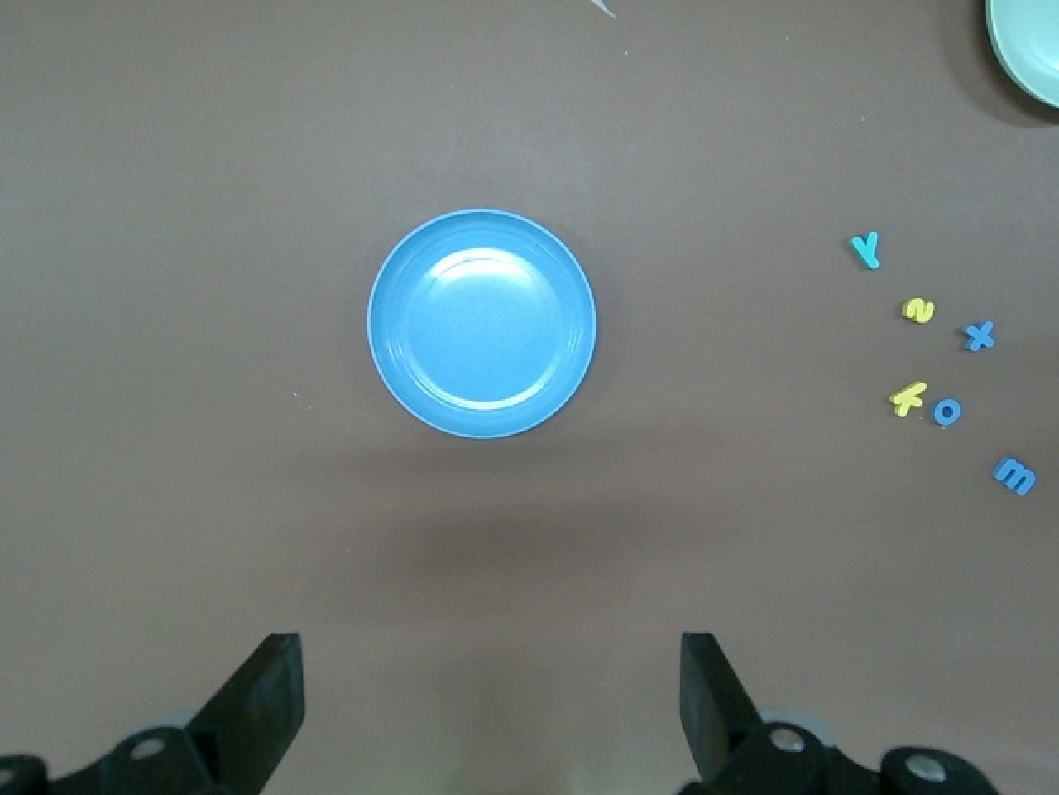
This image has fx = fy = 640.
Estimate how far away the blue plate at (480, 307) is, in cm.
55.3
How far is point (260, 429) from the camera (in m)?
0.591
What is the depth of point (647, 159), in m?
0.558
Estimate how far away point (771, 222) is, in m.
0.570
